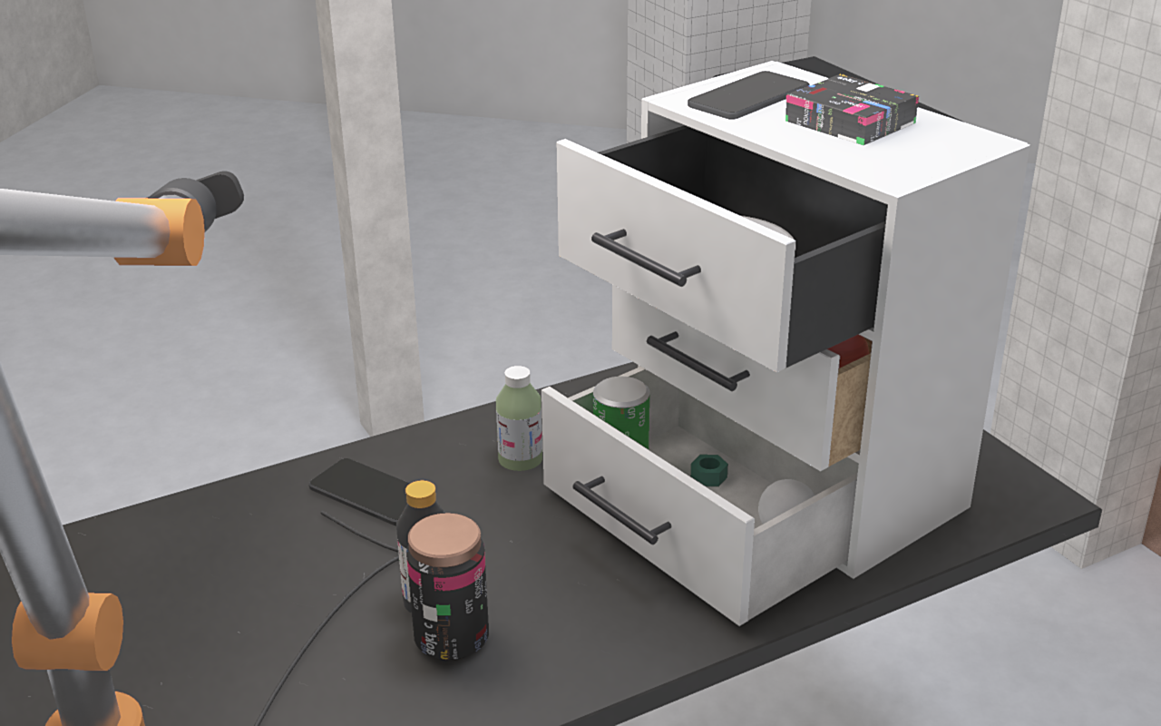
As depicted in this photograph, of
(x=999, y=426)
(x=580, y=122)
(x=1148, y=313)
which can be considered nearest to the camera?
(x=1148, y=313)

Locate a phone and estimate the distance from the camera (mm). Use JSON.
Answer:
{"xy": [363, 489], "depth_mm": 1635}

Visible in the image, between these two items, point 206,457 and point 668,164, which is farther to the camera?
point 206,457

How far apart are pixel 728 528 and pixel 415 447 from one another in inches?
19.94

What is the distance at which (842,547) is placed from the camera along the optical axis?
4.883ft

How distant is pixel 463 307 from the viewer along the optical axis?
3693 mm

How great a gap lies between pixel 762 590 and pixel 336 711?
448 mm

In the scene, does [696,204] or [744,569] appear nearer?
[696,204]

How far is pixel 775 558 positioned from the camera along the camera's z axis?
1410 millimetres

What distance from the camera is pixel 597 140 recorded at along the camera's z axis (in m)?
4.764

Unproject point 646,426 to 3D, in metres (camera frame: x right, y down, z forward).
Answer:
(0.077, 0.073, 1.592)

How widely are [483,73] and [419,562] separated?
3.764 m

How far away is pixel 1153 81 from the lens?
2.264m

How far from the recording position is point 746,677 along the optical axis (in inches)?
96.51

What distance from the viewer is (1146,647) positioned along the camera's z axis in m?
2.510

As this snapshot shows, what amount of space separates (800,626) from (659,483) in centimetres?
20.9

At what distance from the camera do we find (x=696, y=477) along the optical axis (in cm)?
162.9

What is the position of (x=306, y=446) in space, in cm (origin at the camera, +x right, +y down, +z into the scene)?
(-62.5, 19.1, 311.0)

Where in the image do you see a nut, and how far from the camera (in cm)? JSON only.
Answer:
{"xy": [709, 470], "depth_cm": 161.9}
